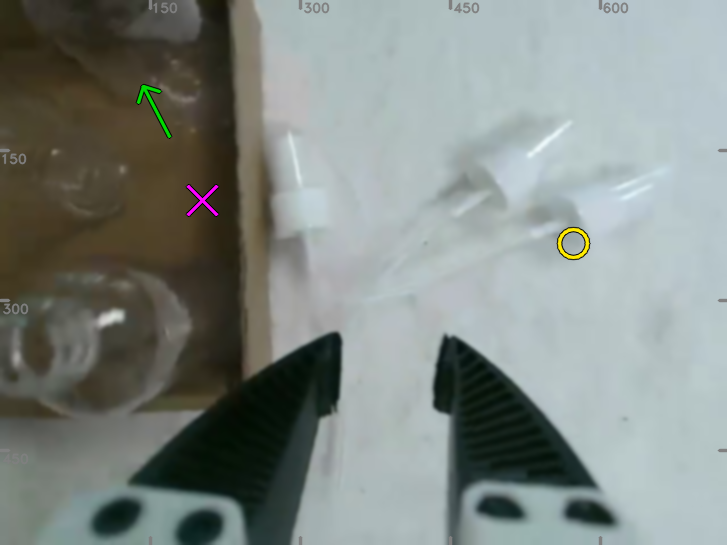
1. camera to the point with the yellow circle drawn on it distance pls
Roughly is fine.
Around 22 cm.
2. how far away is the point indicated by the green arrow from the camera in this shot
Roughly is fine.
The point indicated by the green arrow sits about 22 cm away.
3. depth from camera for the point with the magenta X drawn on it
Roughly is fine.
I'd estimate 22 cm.
